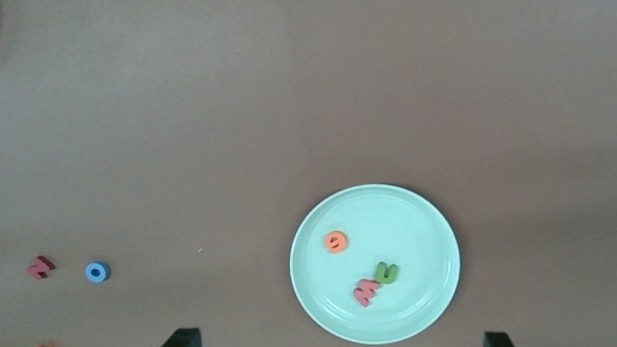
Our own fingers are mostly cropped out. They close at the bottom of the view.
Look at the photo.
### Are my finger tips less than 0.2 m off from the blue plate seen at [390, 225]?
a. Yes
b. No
b. No

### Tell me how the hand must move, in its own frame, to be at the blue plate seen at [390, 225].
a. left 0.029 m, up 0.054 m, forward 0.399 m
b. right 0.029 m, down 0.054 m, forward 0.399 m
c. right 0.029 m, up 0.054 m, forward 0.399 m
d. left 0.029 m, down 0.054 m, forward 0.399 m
b. right 0.029 m, down 0.054 m, forward 0.399 m

